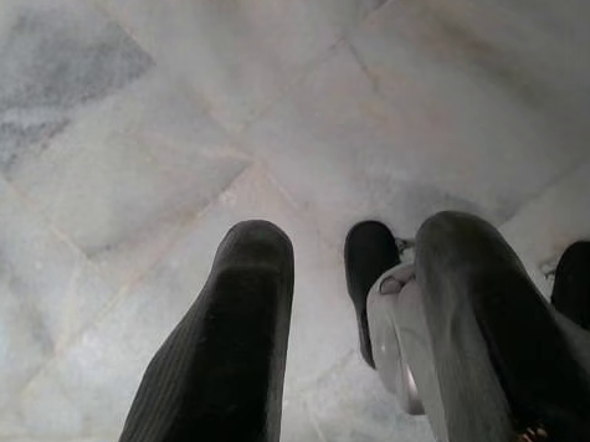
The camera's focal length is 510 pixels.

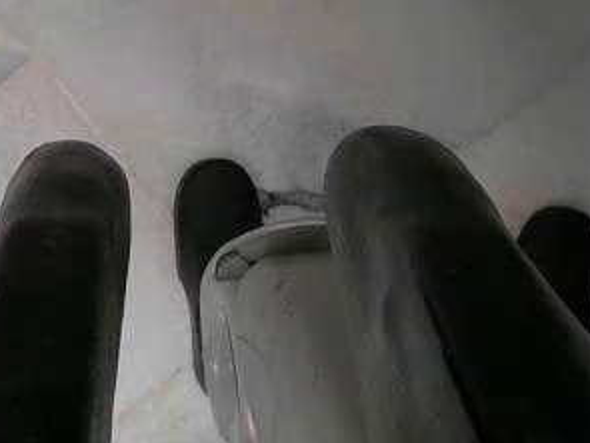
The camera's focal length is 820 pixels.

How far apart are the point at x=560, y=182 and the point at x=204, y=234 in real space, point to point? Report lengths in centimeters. about 29.2 cm
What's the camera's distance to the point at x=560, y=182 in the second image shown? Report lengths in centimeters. about 68.8 cm
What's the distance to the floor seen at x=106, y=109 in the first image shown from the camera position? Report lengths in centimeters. about 64.3 cm
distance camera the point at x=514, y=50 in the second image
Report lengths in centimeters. about 66.7 cm
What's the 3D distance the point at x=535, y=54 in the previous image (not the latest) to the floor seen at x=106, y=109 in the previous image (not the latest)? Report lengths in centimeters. about 54.6 cm
